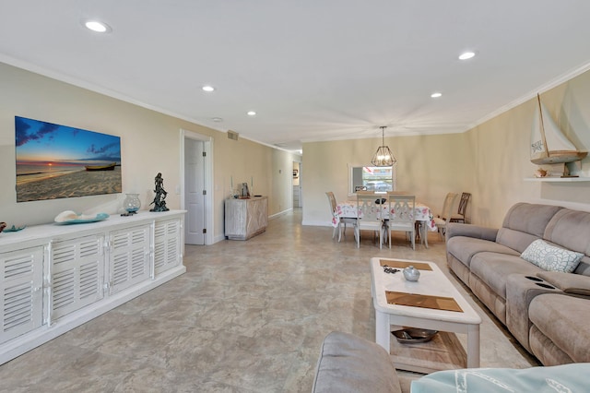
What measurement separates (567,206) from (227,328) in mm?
3767

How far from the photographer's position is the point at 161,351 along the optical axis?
6.39ft

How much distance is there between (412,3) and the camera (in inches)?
65.4

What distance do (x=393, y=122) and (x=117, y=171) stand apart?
4579 mm

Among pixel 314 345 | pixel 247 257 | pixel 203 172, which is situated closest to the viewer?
pixel 314 345

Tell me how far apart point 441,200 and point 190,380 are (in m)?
6.16

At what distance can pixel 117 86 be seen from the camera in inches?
117

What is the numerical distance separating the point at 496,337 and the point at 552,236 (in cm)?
124

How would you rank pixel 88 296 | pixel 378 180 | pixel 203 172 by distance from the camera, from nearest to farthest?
pixel 88 296
pixel 203 172
pixel 378 180

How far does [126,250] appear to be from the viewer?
2793 millimetres

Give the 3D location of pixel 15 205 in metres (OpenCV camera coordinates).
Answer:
(-2.48, 0.08, 2.31)

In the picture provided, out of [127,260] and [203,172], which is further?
[203,172]

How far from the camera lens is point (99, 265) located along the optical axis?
8.20ft

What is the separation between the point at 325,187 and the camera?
693cm

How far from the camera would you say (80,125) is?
111 inches

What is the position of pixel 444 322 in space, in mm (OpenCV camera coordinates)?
(890, 748, 1548)

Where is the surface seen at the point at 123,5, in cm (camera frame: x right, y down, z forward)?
(-108, -121, 165)

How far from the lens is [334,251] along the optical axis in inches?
182

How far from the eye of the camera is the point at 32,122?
2355mm

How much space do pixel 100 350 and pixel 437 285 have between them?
261cm

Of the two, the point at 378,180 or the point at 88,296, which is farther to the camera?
the point at 378,180

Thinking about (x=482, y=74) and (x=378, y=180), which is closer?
(x=482, y=74)

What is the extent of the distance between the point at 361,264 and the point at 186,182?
3.64 m
